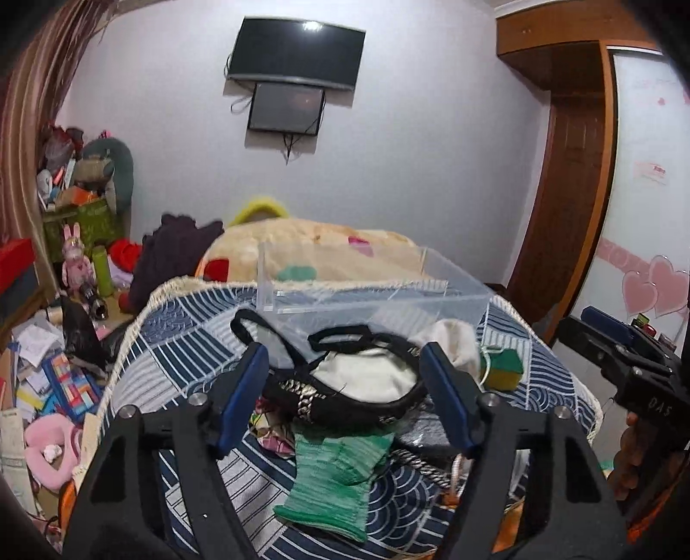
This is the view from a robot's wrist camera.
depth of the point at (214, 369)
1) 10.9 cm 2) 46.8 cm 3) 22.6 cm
3

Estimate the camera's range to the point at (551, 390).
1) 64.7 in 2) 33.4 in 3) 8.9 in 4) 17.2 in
3

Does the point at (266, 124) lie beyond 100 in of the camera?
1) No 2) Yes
1

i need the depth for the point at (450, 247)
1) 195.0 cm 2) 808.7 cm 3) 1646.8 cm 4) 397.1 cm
1

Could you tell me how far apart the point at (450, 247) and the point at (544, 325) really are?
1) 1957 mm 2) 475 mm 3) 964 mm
3

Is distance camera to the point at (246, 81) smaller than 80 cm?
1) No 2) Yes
1

